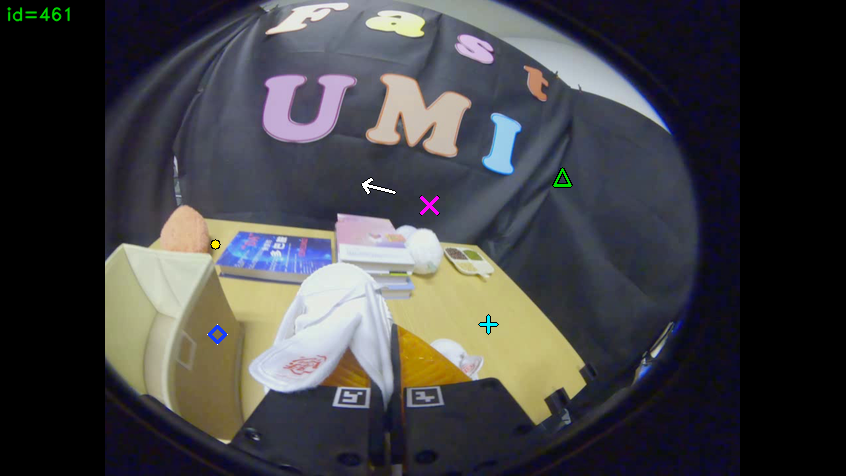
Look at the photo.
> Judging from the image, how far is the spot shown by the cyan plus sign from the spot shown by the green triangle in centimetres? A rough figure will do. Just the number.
95
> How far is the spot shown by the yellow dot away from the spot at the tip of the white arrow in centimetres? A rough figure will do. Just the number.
53
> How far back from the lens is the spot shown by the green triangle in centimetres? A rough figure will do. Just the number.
92
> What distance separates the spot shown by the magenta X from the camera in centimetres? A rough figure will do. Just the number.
83
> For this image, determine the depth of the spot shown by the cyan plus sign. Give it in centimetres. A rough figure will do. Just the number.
44
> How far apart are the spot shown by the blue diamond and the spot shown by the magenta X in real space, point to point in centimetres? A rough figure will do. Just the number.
79
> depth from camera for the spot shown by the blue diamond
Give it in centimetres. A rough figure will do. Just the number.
14
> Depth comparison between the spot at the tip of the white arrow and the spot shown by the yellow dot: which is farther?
spot at the tip of the white arrow
